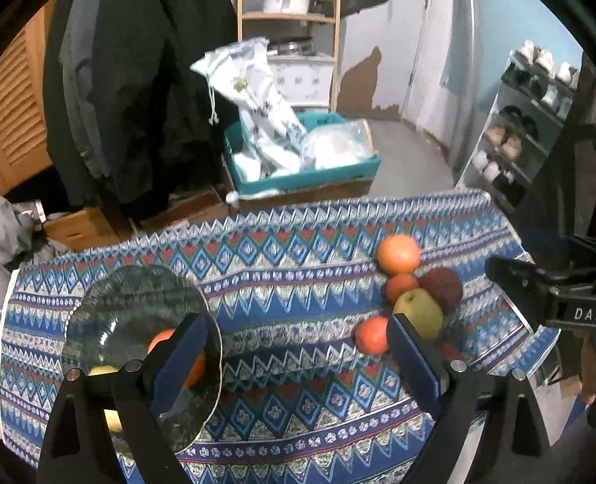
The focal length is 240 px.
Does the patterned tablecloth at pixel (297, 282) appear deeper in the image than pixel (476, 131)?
No.
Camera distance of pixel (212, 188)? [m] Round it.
Around 0.72 m.
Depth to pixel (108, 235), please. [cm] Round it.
Around 66 cm.
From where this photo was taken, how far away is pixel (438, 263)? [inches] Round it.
14 in from the camera.
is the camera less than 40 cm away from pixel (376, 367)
Yes.
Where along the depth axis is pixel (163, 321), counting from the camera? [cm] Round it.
Roughly 26 cm.
